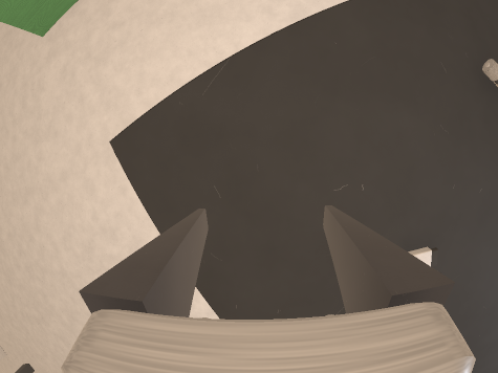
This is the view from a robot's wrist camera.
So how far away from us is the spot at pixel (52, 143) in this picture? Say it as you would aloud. thirty-five inches
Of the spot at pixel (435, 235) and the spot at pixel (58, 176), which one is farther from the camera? the spot at pixel (58, 176)
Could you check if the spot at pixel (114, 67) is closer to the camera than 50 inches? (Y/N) Y
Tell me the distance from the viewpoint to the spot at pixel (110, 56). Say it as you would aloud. thirty-one inches
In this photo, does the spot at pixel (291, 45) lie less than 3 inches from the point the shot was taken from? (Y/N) N
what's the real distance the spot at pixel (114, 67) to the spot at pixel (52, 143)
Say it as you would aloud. seventeen inches
